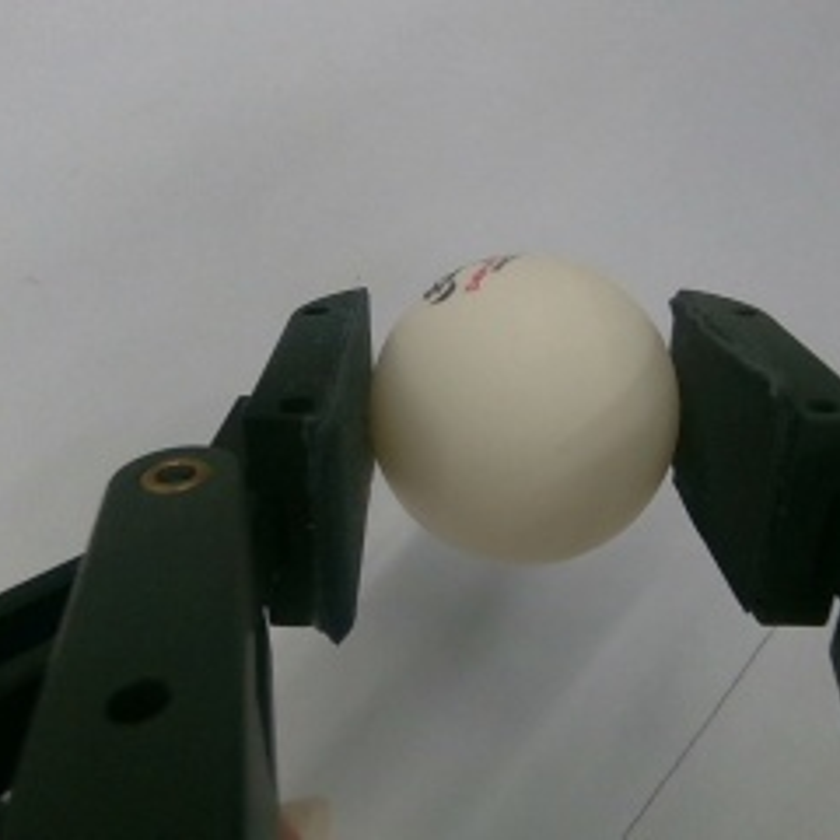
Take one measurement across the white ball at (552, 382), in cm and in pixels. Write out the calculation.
Physical size: about 4.1 cm
Edge pixels: (417, 518), (632, 303)
Size in the image = sqrt((632 - 417)^2 + (518 - 303)^2) = 304 px
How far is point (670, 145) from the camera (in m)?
0.197
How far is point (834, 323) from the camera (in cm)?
18.0
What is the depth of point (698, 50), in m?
0.213
